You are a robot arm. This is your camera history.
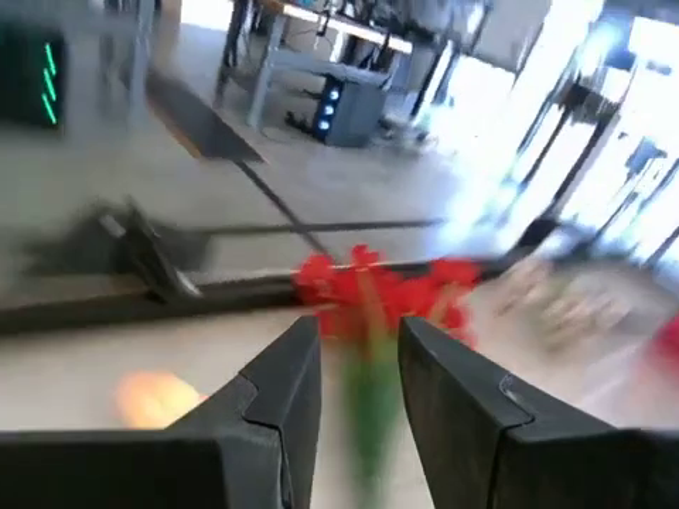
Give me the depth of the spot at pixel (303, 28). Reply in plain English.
The estimated depth of the spot at pixel (303, 28) from the camera is 10.5 ft.
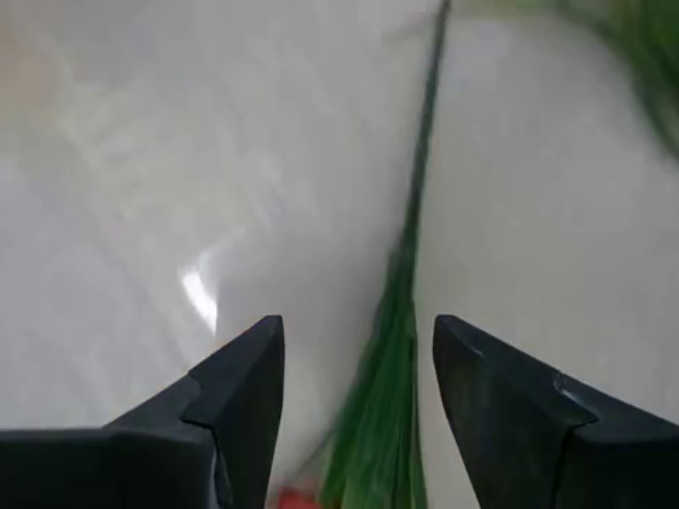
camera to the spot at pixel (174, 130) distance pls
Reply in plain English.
From the viewpoint of this photo, the spot at pixel (174, 130) is 0.7 ft away.
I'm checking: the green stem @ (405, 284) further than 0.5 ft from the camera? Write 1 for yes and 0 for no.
1
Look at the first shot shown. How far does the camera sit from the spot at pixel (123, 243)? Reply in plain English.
The spot at pixel (123, 243) sits 1.0 ft from the camera.
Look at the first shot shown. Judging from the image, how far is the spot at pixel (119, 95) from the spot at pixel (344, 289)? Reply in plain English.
As the crow flies, the spot at pixel (119, 95) to the spot at pixel (344, 289) is 10.2 ft.
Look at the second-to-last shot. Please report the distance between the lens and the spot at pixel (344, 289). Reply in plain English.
Along the camera's viewing axis, the spot at pixel (344, 289) is 1.1 ft out.
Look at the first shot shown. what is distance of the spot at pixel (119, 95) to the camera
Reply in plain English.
The estimated depth of the spot at pixel (119, 95) from the camera is 9.4 ft.
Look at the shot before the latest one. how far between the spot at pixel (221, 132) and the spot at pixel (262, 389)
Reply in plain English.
Measured point to point, the spot at pixel (221, 132) and the spot at pixel (262, 389) are 10.9 ft apart.
